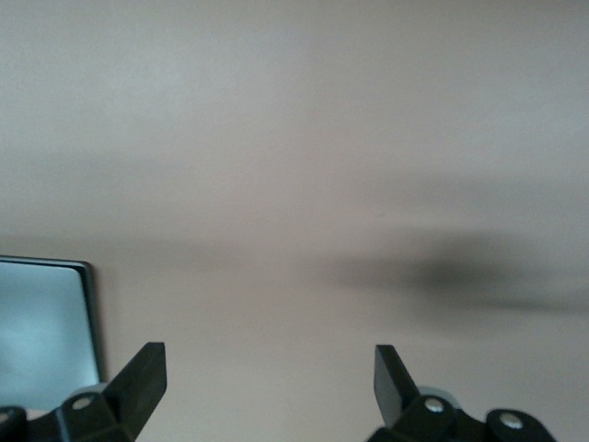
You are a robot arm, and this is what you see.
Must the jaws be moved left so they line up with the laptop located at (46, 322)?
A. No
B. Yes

B

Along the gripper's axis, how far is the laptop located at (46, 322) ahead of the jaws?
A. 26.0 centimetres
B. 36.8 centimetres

A

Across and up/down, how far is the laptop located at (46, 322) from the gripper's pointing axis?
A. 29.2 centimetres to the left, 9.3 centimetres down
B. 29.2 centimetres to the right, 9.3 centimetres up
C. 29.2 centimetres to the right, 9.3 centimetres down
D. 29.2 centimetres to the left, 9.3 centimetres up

A

